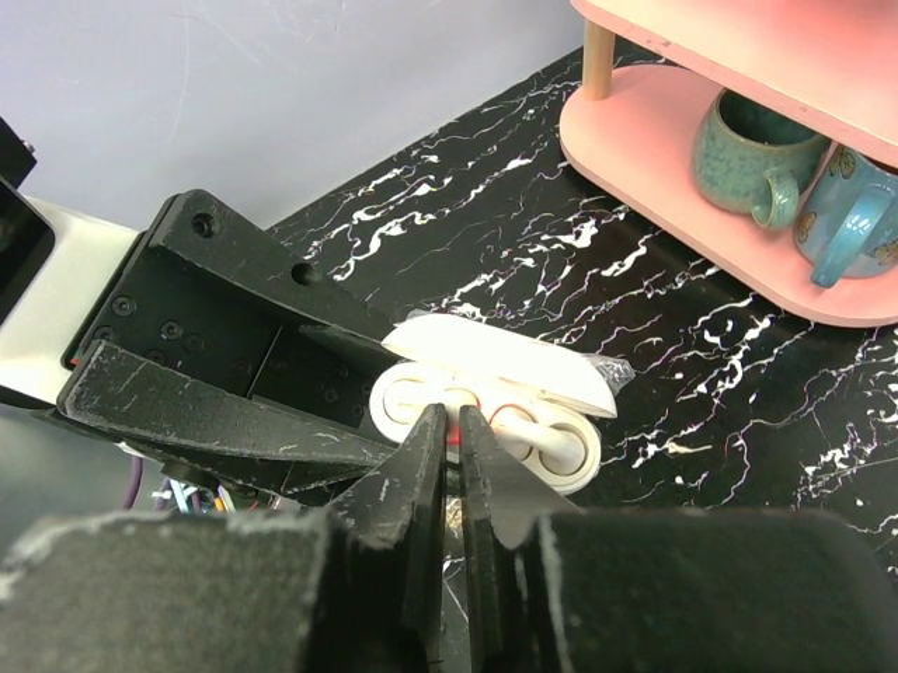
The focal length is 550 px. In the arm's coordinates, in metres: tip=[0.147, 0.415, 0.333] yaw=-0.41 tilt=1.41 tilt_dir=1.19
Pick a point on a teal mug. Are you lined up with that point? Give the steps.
Teal mug: pixel (755, 157)
Going straight down, the gripper lands at: (448, 415)
Gap right in the image ≈ 0.208 m
Gap up in the image ≈ 0.288 m
Image right, in the arm's axes = (cos(yaw), sin(yaw)) = (cos(-0.41), sin(-0.41)) = (0.917, -0.399)
Image up, in the arm's axes = (-sin(yaw), cos(yaw)) = (0.399, 0.917)
Move = gap right × image right + gap up × image up = 0.208 × (0.917, -0.399) + 0.288 × (0.399, 0.917) = (0.306, 0.181) m
Goal = tip + move = (0.147, 0.415) + (0.306, 0.181) = (0.453, 0.596) m
Length of the move = √(0.306² + 0.181²) = 0.356 m
Lined up (within 0.02 m)? 0.356 ≥ 0.02, so no
